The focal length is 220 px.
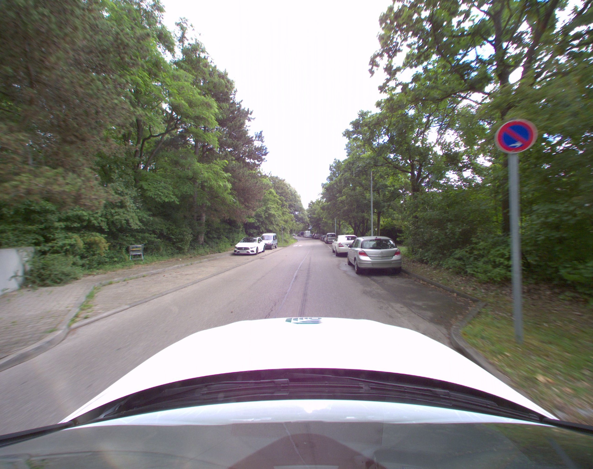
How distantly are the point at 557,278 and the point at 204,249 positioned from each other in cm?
1815

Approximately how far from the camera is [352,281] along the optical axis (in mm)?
7162

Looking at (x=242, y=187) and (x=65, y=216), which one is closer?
(x=65, y=216)

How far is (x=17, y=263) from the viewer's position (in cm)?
596

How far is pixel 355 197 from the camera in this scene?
1937 cm

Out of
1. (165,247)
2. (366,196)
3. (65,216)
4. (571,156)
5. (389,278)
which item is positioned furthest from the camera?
(366,196)

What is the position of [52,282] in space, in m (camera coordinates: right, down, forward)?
(-7.45, 1.45, 6.65)

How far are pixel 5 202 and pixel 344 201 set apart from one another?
1902 cm

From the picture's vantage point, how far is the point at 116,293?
230 inches

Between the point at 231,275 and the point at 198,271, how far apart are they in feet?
6.13

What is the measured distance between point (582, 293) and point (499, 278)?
1.47 metres

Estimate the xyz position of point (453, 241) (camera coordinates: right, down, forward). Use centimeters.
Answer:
(509, 27, 740)

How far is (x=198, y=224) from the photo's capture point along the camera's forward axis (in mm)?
17797

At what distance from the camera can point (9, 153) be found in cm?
393

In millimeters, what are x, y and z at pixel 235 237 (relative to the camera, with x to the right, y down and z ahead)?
(-7287, 514, 24921)

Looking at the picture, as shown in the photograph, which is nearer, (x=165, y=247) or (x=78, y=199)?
(x=78, y=199)

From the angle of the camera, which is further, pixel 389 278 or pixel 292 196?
pixel 292 196

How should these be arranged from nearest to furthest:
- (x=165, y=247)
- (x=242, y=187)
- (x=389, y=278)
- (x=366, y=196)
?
(x=389, y=278)
(x=165, y=247)
(x=242, y=187)
(x=366, y=196)

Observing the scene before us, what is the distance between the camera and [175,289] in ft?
21.1

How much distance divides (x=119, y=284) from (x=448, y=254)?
427 inches

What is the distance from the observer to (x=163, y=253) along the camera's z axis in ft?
44.3

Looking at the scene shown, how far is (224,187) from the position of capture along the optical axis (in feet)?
45.4

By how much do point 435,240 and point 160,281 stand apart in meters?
9.60
